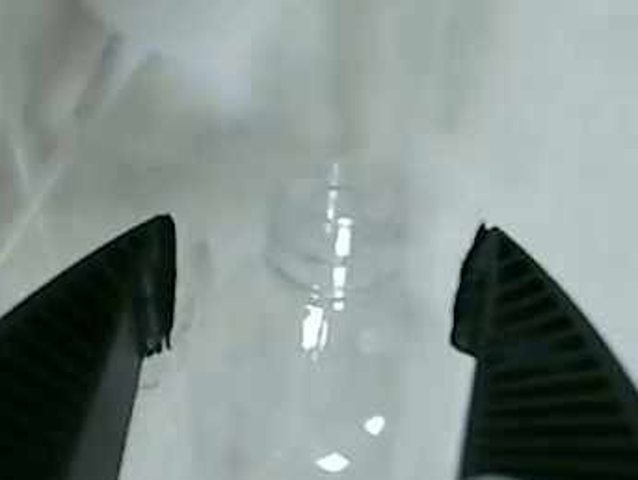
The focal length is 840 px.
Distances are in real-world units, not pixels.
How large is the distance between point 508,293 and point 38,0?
81 mm

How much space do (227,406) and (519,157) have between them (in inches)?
2.97

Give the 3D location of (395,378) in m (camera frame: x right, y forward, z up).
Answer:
(0.015, 0.176, -0.027)

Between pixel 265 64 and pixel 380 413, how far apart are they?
80 mm

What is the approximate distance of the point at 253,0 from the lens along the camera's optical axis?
12.5 cm

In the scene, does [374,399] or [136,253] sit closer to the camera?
[136,253]

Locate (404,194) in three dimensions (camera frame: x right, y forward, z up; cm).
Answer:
(1.5, 15.4, 0.8)

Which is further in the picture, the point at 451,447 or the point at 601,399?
the point at 451,447

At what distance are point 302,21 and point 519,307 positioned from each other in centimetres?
5.5

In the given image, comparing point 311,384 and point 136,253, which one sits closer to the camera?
point 136,253

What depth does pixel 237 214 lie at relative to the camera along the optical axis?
0.497 feet

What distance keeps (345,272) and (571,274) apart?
4.2 centimetres

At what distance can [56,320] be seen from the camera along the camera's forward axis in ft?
0.360

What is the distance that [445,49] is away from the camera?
139mm

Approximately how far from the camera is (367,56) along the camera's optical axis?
0.139 meters

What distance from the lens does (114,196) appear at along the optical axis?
146 millimetres

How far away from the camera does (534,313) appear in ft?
0.384

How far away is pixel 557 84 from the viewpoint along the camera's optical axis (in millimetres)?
145

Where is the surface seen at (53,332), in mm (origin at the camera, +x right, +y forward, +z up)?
(-34, 107, -12)

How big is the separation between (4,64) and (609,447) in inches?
3.92

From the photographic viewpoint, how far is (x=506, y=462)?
92 millimetres
